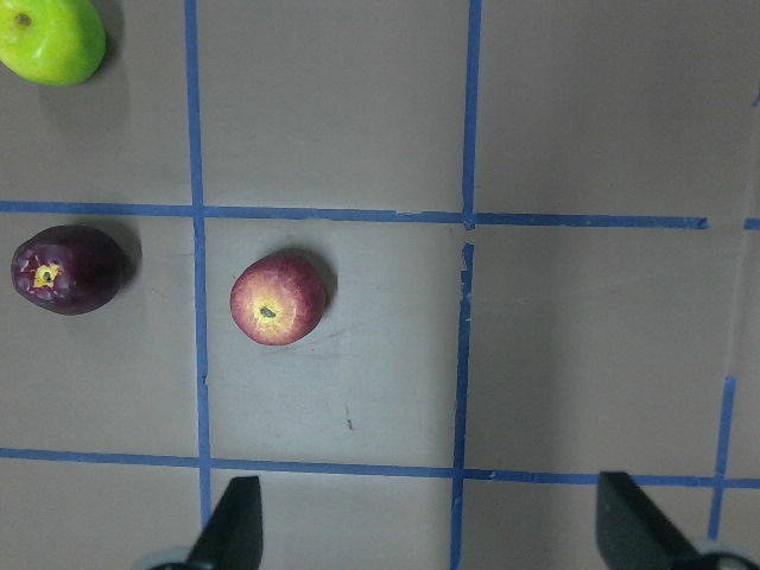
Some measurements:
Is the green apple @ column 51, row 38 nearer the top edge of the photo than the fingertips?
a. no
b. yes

b. yes

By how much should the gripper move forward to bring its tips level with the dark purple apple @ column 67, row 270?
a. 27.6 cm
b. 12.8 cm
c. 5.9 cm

a. 27.6 cm

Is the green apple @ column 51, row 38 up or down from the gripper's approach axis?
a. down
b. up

b. up

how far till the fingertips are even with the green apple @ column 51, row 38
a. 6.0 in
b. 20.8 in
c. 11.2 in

c. 11.2 in

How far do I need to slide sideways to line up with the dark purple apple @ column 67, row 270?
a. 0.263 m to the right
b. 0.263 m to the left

b. 0.263 m to the left

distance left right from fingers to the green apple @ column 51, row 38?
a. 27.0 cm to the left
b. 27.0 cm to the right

a. 27.0 cm to the left

